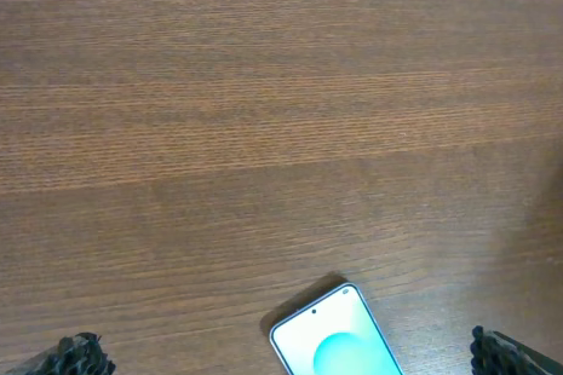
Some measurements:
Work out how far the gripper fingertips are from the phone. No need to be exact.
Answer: Approx. 19 cm.
